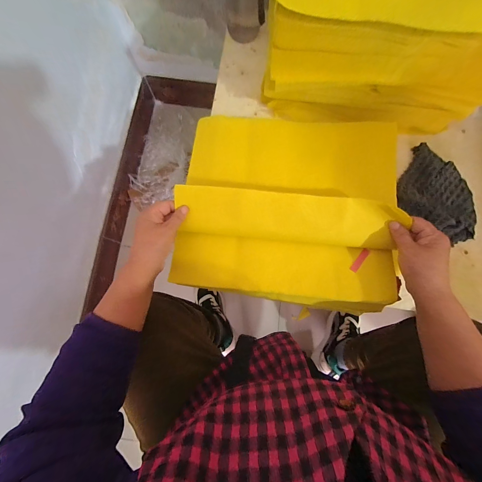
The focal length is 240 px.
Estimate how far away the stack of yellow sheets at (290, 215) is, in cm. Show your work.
Opposite edges: (184, 221), (411, 221)
Real span ~ 37.2 cm
Apparent span = 411 - 184 = 227 px
Depth = focal length * real span / apparent span = 240 * 37.2 / 227 = 39.3 cm
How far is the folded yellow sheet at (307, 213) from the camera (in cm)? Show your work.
Opposite edges: (175, 206), (410, 225)
Real span ~ 37.0 cm
Apparent span = sqrt((410 - 175)**2 + (225 - 206)**2) = 236 px
Depth = focal length * real span / apparent span = 240 * 37.0 / 236 = 37.6 cm
